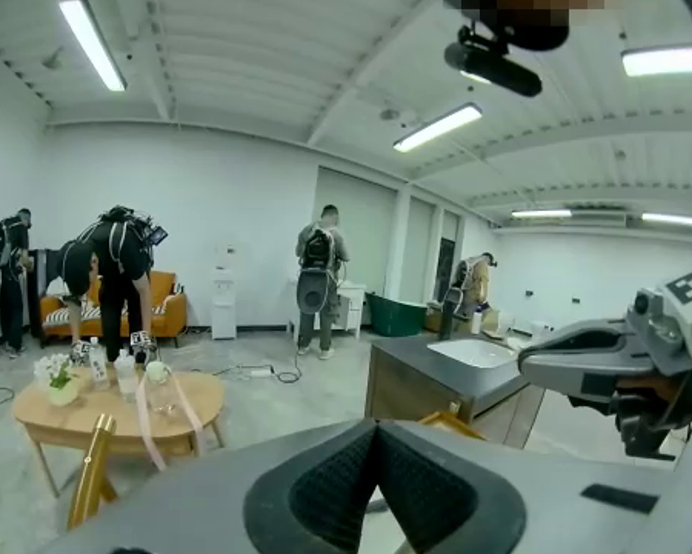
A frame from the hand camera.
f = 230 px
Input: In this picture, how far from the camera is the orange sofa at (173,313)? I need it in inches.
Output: 90 inches.
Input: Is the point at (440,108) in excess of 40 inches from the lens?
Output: Yes.
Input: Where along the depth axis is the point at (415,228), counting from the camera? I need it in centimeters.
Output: 431 centimeters.
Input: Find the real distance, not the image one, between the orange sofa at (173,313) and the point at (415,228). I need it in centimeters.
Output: 403 centimeters.
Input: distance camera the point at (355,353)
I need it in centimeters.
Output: 266 centimeters.
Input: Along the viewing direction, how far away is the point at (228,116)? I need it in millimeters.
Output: 2590 millimeters.
